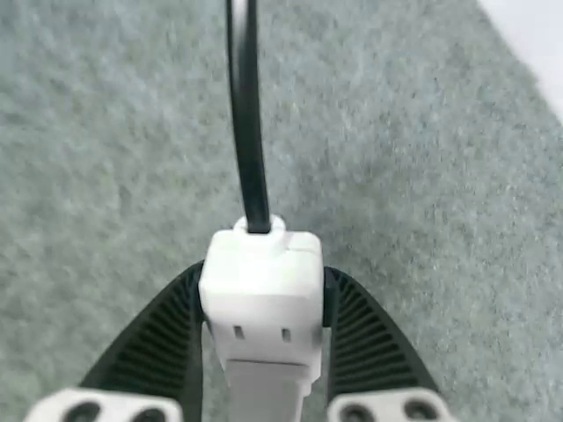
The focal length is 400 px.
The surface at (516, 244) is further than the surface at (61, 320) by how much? 7.4 cm
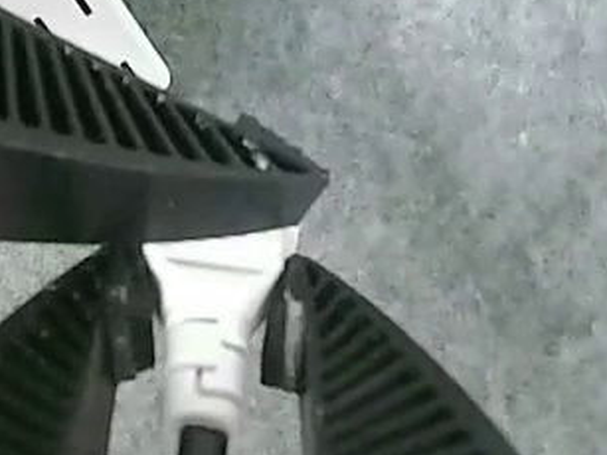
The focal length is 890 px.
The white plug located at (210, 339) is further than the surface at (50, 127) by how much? 2.4 cm
